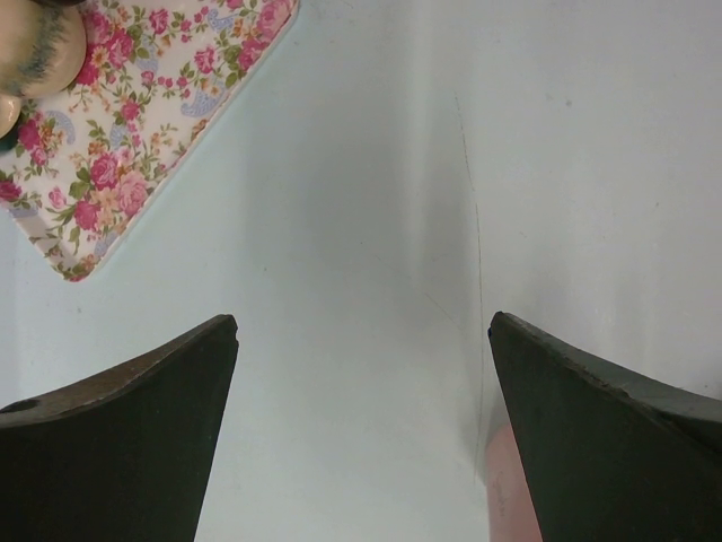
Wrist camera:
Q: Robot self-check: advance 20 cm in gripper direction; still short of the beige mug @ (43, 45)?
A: yes
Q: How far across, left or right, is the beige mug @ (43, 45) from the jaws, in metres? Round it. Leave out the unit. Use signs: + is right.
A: -0.23
